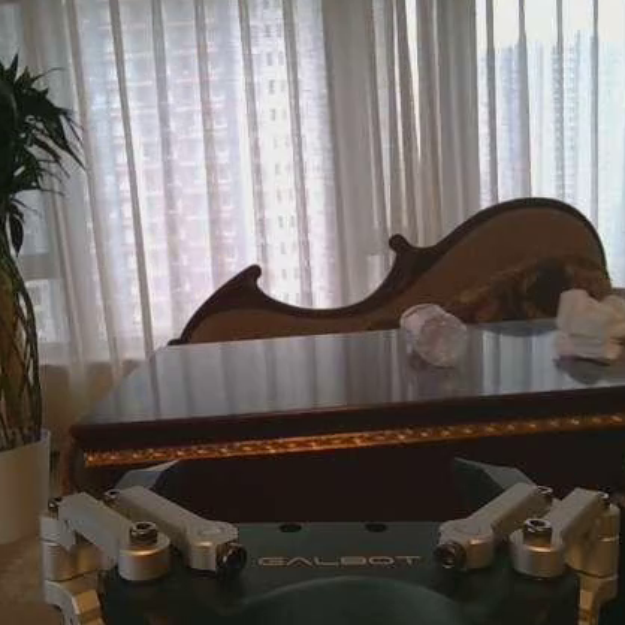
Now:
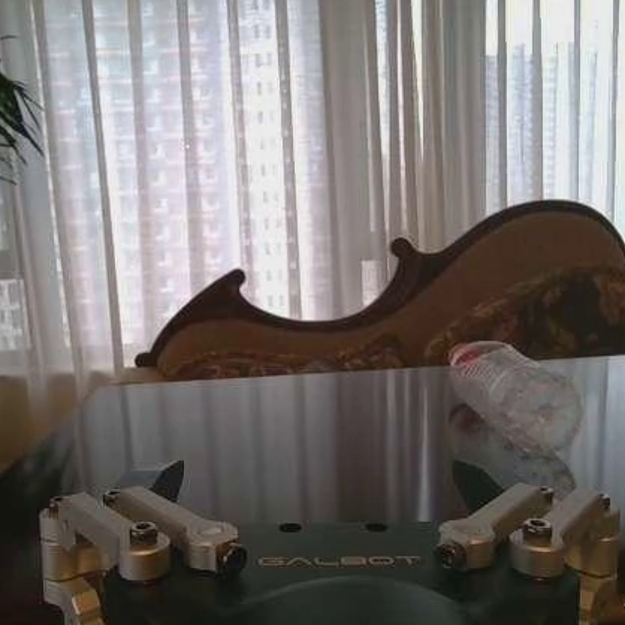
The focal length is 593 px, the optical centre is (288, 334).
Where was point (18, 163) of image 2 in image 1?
[63, 177]
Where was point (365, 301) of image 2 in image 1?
[369, 291]
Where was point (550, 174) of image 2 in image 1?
[538, 173]
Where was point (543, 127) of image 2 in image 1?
[530, 130]
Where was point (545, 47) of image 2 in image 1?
[530, 57]
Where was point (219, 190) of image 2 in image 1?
[233, 190]
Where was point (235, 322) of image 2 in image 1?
[252, 311]
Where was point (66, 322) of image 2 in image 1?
[102, 315]
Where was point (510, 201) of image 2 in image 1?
[501, 198]
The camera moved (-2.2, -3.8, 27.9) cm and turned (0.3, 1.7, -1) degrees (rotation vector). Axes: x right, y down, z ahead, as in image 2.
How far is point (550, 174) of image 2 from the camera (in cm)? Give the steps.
In image 1: (538, 173)
Lens distortion: small
Corrected for the turn = (538, 173) rotated by (-0.3, -1.7, 1) degrees = (520, 182)
Shift in x = 520 - 550 = -30 px
Pixels from centre = 520 - 288 = 232 px
Depth = (focal length * move right - pixels from centre * move ahead) / shift = (593 * (-2.2) - 232 * 27.9) / (-30) = (-1304.6 - 6472.8) / (-30) = -7777.4 / (-30) = 259.2 cm
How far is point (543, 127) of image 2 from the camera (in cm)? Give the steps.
In image 1: (530, 130)
Lens distortion: small
Corrected for the turn = (530, 130) rotated by (-0.3, -1.7, 1) degrees = (513, 140)
Shift in x = 513 - 543 = -30 px
Pixels from centre = 513 - 288 = 225 px
Depth = (focal length * move right - pixels from centre * move ahead) / shift = (593 * (-2.2) - 225 * 27.9) / (-30) = (-1304.6 - 6277.5) / (-30) = -7582.1 / (-30) = 252.7 cm
